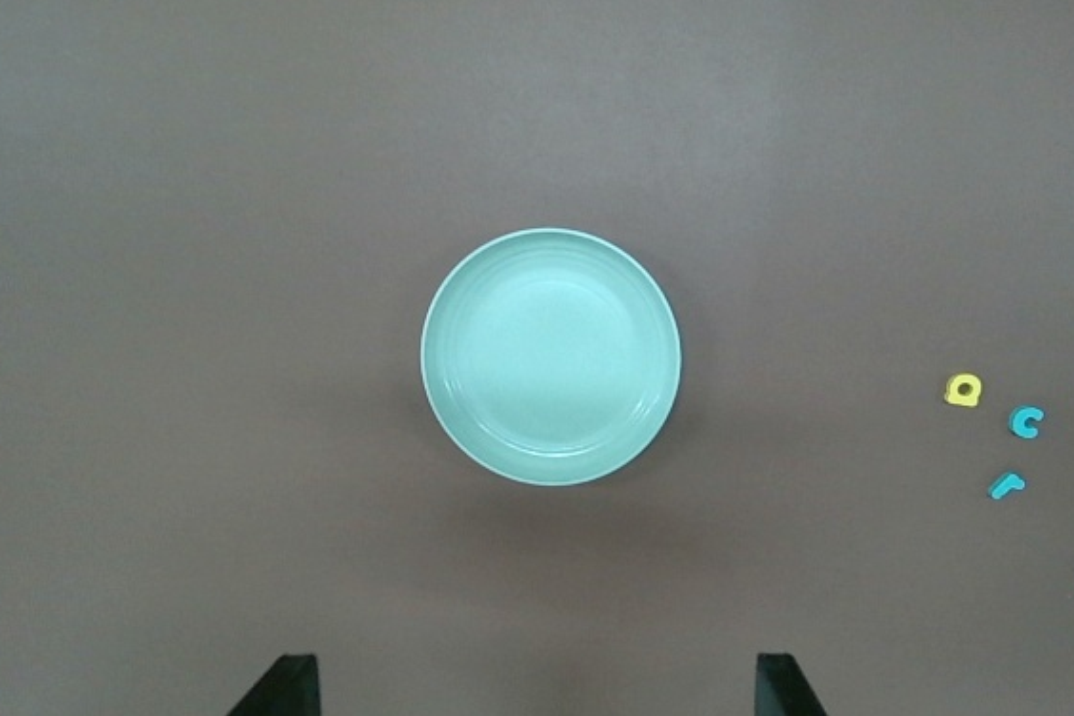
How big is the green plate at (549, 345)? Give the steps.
Physical size: about 19.8 cm
Edge pixels: (421, 357), (680, 357)
Apparent size = 680 - 421 = 259 px
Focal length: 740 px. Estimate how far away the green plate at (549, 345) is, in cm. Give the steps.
Distance = focal length * physical size / apparent size = 740 * 19.8 / 259 = 56.6 cm
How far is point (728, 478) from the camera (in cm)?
60.2
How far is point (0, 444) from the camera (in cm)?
62.2
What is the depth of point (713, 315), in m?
0.57
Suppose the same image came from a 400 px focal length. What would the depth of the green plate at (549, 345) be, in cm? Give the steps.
Distance = focal length * physical size / apparent size = 400 * 19.8 / 259 = 30.6 cm
